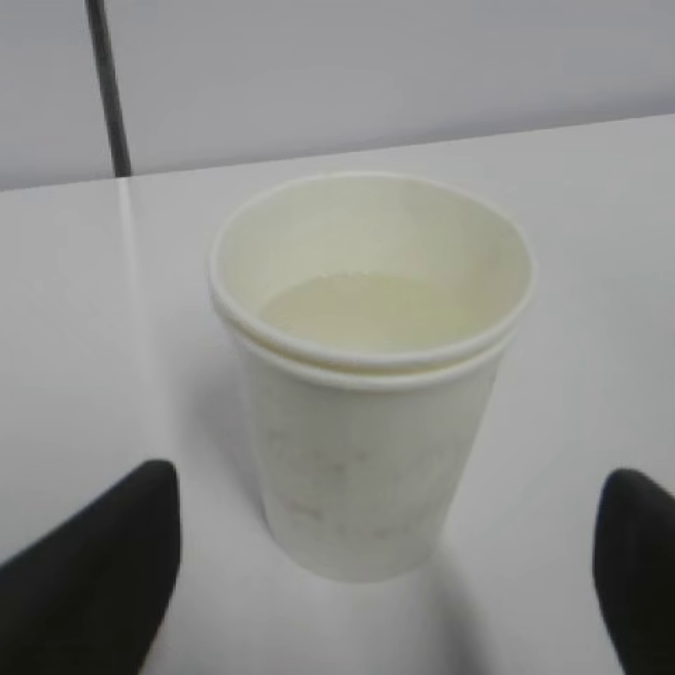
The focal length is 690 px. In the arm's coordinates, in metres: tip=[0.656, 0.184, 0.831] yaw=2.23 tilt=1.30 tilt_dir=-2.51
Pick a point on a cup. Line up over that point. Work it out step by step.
Cup: at (371, 408)
Going straight down, the gripper lands at: (364, 667)
Gap right in the picture ≈ -0.005 m
Gap up in the picture ≈ 0.013 m
Picture right, in the arm's axes = (cos(yaw), sin(yaw)) = (cos(2.23), sin(2.23)) = (-0.612, 0.790)
Picture up, in the arm's axes = (-sin(yaw), cos(yaw)) = (-0.790, -0.612)
Move = gap right × picture right + gap up × picture up = -0.005 × (-0.612, 0.790) + 0.013 × (-0.790, -0.612) = (-0.007, -0.012) m
Target = tip + move = (0.656, 0.184) + (-0.007, -0.012) = (0.649, 0.172) m
Distance to move = √((-0.007)² + (-0.012)²) = 0.014 m
Lined up already (within 0.02 m)? 0.014 < 0.02, so yes
